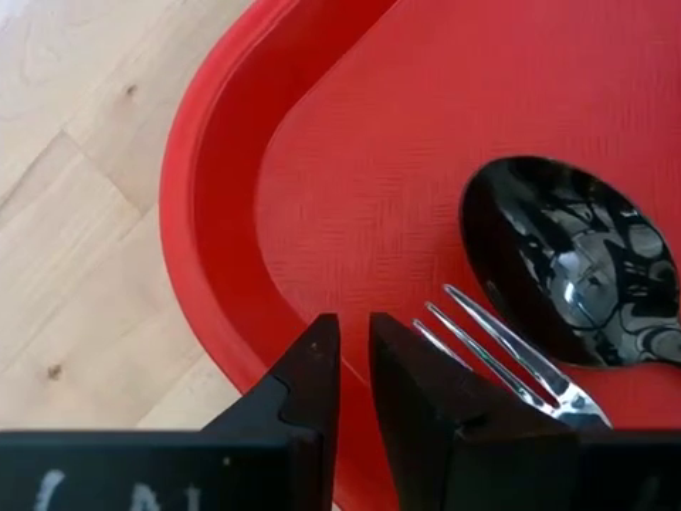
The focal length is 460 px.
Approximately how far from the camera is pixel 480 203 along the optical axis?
4.95 inches

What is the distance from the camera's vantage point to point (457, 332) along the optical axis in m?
0.125

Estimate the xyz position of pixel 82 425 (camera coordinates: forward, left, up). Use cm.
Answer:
(14.0, 8.2, -5.4)

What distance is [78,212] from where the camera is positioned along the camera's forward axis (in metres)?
0.150

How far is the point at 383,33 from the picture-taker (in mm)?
139

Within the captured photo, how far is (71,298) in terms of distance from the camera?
0.146 metres

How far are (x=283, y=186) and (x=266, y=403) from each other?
0.281 feet

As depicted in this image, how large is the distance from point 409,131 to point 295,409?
0.316ft

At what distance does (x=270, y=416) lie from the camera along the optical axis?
6.1 centimetres

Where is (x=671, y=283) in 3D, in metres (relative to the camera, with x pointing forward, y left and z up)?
(0.115, -0.080, -0.007)

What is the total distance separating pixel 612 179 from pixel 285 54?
95 mm

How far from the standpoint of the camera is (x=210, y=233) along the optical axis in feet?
0.410

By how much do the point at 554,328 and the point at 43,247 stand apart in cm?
16.0

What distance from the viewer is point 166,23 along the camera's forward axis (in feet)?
0.511

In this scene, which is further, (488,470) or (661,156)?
(661,156)

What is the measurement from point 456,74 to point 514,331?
0.245ft

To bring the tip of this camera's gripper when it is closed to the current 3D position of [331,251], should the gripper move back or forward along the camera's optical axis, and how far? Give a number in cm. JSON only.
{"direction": "forward", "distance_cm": 2.5}

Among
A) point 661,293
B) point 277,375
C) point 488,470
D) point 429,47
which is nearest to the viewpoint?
point 488,470

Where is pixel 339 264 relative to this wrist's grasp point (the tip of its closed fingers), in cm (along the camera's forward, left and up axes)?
(2.4, 0.3, 1.7)

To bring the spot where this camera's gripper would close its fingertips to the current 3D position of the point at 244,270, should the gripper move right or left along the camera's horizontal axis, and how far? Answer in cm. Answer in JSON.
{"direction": "left", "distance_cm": 3.0}

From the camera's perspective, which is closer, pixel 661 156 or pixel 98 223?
pixel 661 156

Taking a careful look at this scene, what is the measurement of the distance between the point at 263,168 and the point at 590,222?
9.0 centimetres

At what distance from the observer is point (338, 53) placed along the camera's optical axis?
138mm

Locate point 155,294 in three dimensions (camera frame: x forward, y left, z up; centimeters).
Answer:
(14.3, 5.9, -1.2)

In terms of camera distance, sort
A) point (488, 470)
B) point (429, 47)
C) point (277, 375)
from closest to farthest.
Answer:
point (488, 470) < point (277, 375) < point (429, 47)

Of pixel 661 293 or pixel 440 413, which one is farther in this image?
pixel 661 293

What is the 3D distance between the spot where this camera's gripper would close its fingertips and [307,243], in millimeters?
37
